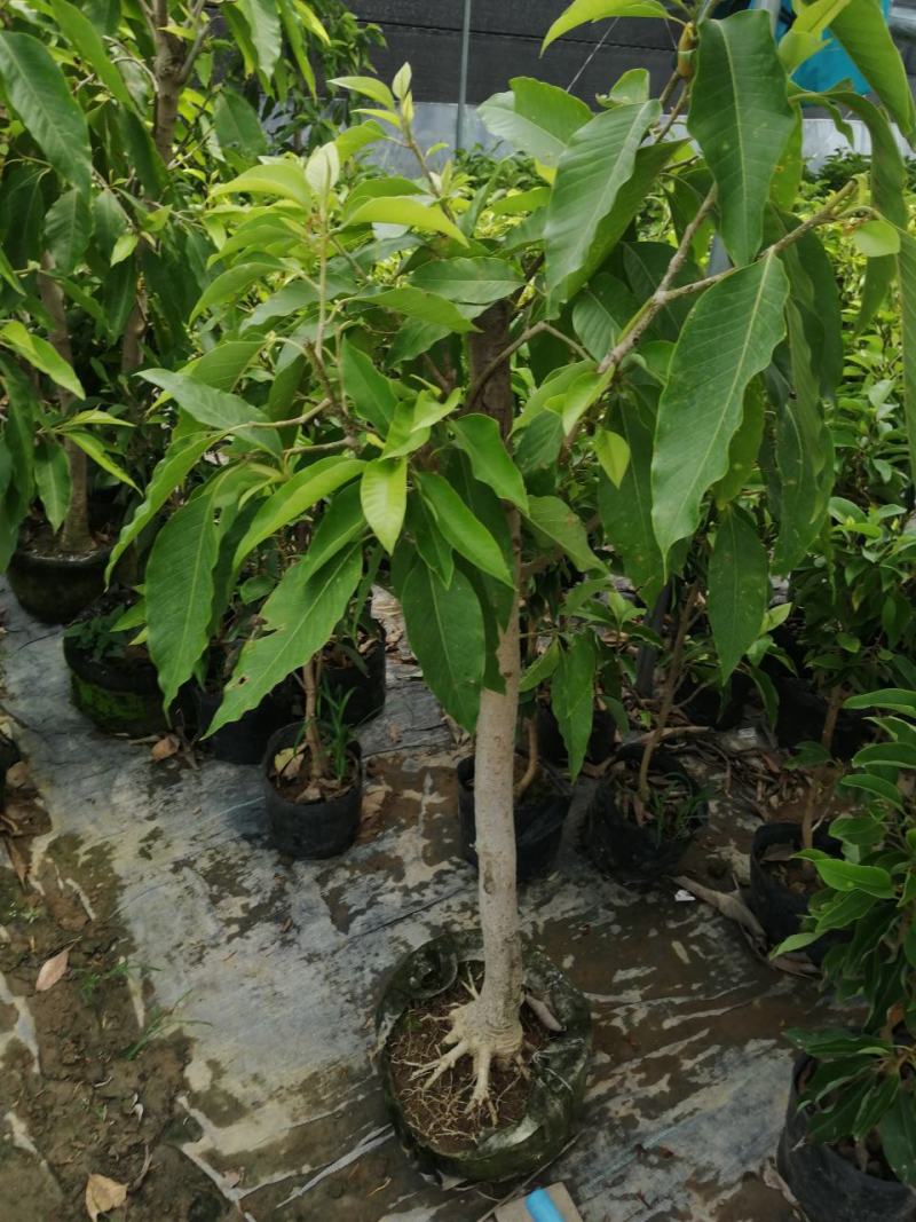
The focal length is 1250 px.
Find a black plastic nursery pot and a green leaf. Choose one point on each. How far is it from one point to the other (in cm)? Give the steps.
Black plastic nursery pot: pixel (544, 1069), depth ≈ 154.4 cm
Green leaf: pixel (711, 388), depth ≈ 86.6 cm
Difference across the image ≈ 71.9 cm
Depth difference = 154.4 - 86.6 = 67.8 cm
Total distance = sqrt(difference across the image^2 + depth difference^2) = sqrt(71.9^2 + 67.8^2) = 98.8 cm
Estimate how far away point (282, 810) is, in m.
1.995
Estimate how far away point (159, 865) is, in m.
2.018
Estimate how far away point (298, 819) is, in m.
1.995
